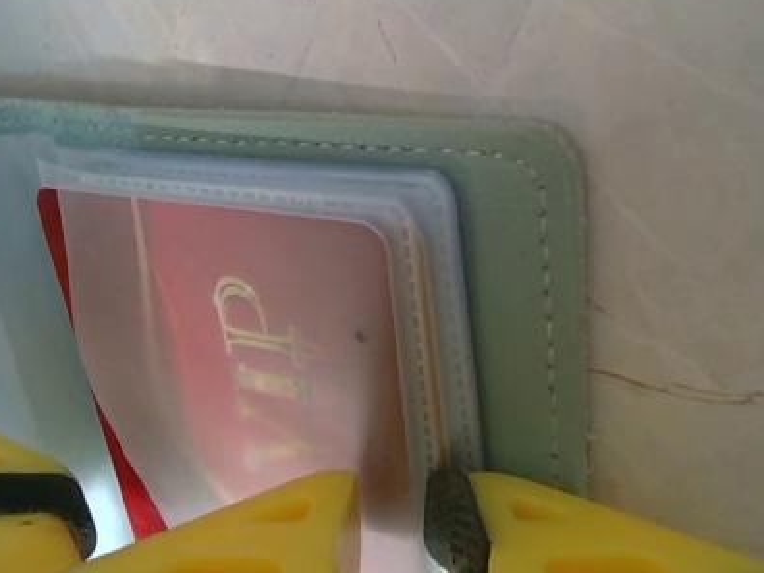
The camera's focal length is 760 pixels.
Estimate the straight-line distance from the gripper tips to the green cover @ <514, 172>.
1.8 inches
